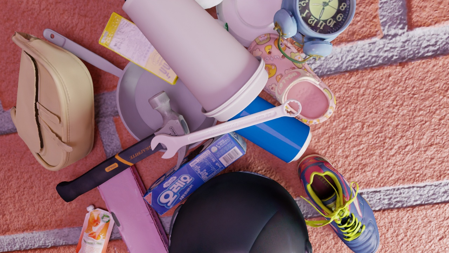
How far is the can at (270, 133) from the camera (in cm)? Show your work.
Edges: (240, 111), (305, 150)
Real span parallel to the image plane: about 13.8 cm
Span in pixels = sqrt((305 - 240)^2 + (150 - 111)^2) = 76 px
Focal length: about 320 px
Distance = focal length * real span / span in pixels = 320 * 13.8 / 76 = 58.1 cm
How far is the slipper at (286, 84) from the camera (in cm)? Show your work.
Edges: (255, 38), (325, 121)
Real span parallel to the image plane: about 19.0 cm
Span in pixels = sqrt((325 - 255)^2 + (121 - 38)^2) = 109 px
Distance = focal length * real span / span in pixels = 320 * 19.0 / 109 = 55.8 cm
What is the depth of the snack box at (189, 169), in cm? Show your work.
Edges: (149, 204), (240, 136)
Real span parallel to the image plane: about 22.8 cm
Span in pixels = sqrt((240 - 149)^2 + (204 - 136)^2) = 114 px
Distance = focal length * real span / span in pixels = 320 * 22.8 / 114 = 64.0 cm
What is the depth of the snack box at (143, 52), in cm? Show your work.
Edges: (101, 34), (177, 77)
Real span parallel to the image plane: about 15.5 cm
Span in pixels = sqrt((177 - 101)^2 + (77 - 34)^2) = 87 px
Distance = focal length * real span / span in pixels = 320 * 15.5 / 87 = 57.0 cm
